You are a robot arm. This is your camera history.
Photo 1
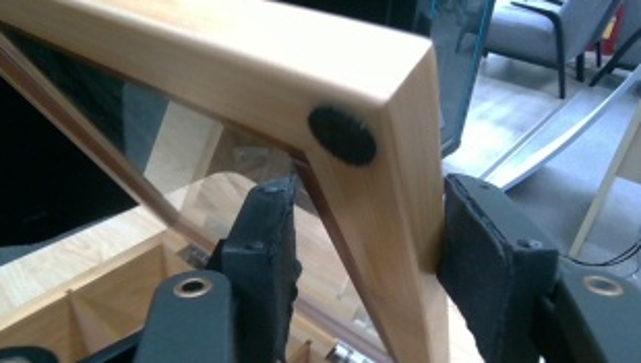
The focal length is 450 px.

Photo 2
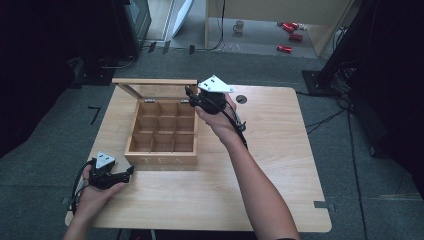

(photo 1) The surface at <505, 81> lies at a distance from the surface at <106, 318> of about 10.3 ft.
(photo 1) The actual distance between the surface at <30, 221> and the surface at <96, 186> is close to 0.5 ft.
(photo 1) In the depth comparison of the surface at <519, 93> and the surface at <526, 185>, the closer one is the surface at <526, 185>.
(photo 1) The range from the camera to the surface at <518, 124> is 7.9 ft.
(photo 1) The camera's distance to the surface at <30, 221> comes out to 3.6 ft.
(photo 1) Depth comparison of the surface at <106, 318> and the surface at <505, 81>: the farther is the surface at <505, 81>.
